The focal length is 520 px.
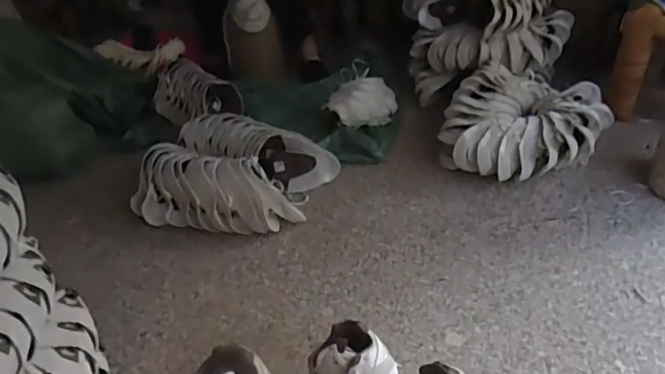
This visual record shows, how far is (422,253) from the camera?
120.7 cm

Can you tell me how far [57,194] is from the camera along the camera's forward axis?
153.9 centimetres

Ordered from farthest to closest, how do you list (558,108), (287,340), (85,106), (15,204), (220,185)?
1. (85,106)
2. (558,108)
3. (220,185)
4. (287,340)
5. (15,204)

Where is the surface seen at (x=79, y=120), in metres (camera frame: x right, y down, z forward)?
(-0.764, -0.200, 1.586)

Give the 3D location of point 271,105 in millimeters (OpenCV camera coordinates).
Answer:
(-207, -277, 1777)

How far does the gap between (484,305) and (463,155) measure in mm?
451

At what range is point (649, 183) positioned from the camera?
1.335 meters

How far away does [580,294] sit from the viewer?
42.21 inches

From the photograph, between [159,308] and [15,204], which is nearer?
[15,204]

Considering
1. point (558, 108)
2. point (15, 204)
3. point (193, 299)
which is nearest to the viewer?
point (15, 204)

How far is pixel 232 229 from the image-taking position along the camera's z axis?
1.292 meters

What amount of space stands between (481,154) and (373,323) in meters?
0.574

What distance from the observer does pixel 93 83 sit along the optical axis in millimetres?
1702

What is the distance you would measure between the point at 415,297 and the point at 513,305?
0.646 ft

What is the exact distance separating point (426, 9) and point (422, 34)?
0.092m

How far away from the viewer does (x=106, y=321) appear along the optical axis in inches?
43.23

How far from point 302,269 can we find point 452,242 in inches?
14.07

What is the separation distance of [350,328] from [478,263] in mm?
459

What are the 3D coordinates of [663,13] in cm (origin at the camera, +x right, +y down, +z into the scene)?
(96.0, -50.2, 151.9)

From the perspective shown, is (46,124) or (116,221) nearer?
(116,221)

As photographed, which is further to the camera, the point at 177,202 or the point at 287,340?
the point at 177,202

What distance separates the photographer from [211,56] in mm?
2038

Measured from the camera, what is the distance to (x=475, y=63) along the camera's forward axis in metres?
1.692
